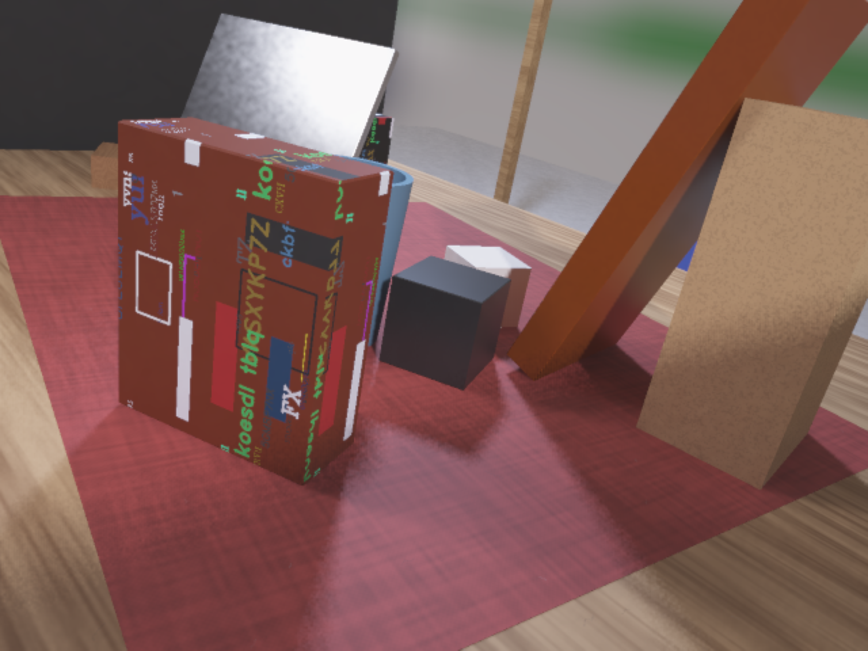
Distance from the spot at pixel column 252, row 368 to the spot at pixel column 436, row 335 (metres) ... 0.12
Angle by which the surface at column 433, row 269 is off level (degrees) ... 0
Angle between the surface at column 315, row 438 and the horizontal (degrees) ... 90
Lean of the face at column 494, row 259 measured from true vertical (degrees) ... 90
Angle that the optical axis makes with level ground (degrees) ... 23
